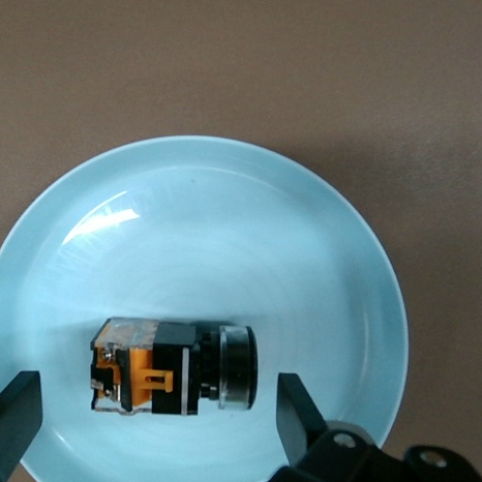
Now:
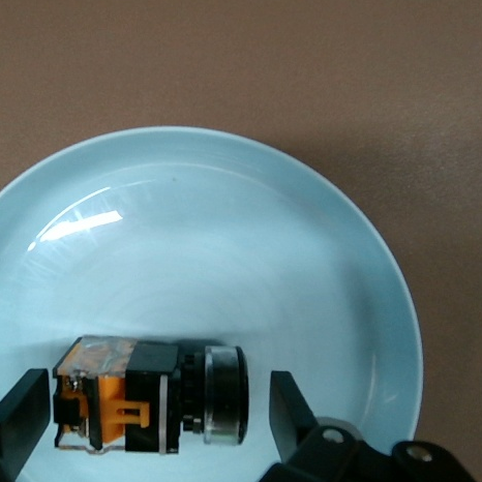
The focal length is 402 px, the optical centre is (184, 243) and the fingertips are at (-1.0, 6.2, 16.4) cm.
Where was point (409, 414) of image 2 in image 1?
[396, 388]
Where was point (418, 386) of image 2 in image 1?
[404, 362]
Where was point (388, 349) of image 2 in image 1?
[378, 330]
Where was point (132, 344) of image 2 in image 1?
[156, 324]
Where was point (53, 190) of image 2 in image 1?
[87, 190]
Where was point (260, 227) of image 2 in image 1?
[267, 222]
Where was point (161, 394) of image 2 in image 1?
[184, 364]
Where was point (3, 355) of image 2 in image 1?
[43, 333]
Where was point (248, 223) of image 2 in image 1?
[257, 219]
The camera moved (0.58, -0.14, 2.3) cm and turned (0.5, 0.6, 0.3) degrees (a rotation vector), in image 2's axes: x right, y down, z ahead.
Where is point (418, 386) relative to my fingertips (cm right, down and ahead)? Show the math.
Match in image 1: (404, 362)
Lens distortion: small
Without the rotation = (404, 362) rotated by (-0.5, -0.6, -0.3) degrees = (400, 364)
Disparity in y = 364 - 386 = -22 px
Pixels from centre = 364 - 243 = 121 px
Depth = (focal length * move down - pixels from centre * move ahead) / disparity = (402 * (-0.14) - 121 * 2.3) / (-22) = (-56.28 - 278.3) / (-22) = -334.58 / (-22) = 15.2 cm
Right of the camera ~ 9.0 cm
Down from the camera ~ 5.5 cm
From the fingertips = (right, down, depth) - fingertips = (9.0, 5.5, 15.2) - (-1.0, 6.2, 16.4) = (10.0, -0.7, -1.2) cm
Between the fingers? no
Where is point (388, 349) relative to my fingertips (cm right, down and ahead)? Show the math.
Match in image 1: (378, 330)
Lens distortion: small
Without the rotation = (378, 330) rotated by (-0.5, -0.6, -0.3) degrees = (374, 332)
Disparity in y = 332 - 349 = -17 px
Pixels from centre = 332 - 243 = 89 px
Depth = (focal length * move down - pixels from centre * move ahead) / disparity = (402 * (-0.14) - 89 * 2.3) / (-17) = (-56.28 - 204.7) / (-17) = -260.98 / (-17) = 15.4 cm
Right of the camera = (x - centre x) * depth / focal length = (388 - 184) * 15.4 / 402 = 7.8 cm
Down from the camera = (y - centre y) * depth / focal length = (349 - 243) * 15.4 / 402 = 4.1 cm
From the fingertips = (right, down, depth) - fingertips = (7.8, 4.1, 15.4) - (-1.0, 6.2, 16.4) = (8.8, -2.1, -1.0) cm
Between the fingers? no
